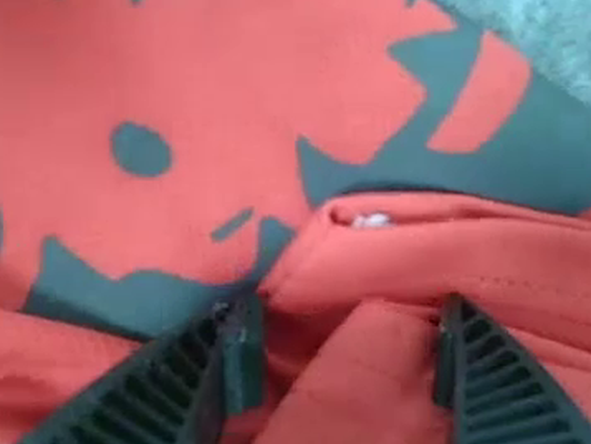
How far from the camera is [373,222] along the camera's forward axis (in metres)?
0.118

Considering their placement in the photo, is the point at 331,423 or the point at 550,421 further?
the point at 331,423

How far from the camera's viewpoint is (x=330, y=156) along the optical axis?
119 millimetres

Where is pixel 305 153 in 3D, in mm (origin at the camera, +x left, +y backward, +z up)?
(-2, -118, 11)

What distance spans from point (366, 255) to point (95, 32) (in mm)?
54

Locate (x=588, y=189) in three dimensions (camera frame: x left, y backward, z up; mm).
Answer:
(-48, -122, 5)

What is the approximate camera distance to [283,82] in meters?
0.116

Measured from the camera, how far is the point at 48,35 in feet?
0.371

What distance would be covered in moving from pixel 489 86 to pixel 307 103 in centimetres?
2.9

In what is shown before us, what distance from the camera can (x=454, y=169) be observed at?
0.120m

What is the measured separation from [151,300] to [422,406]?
46mm

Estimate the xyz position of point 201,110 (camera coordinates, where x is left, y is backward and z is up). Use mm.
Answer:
(15, -116, 17)

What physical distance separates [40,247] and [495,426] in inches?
2.82

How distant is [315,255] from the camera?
11.8cm

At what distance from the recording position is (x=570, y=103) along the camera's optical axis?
12.0 centimetres

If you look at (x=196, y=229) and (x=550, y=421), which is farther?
(x=196, y=229)

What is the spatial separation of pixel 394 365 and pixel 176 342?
3.5 cm

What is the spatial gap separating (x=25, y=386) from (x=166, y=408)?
0.098 feet

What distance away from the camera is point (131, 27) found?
4.43 inches

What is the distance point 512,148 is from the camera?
11.9 cm
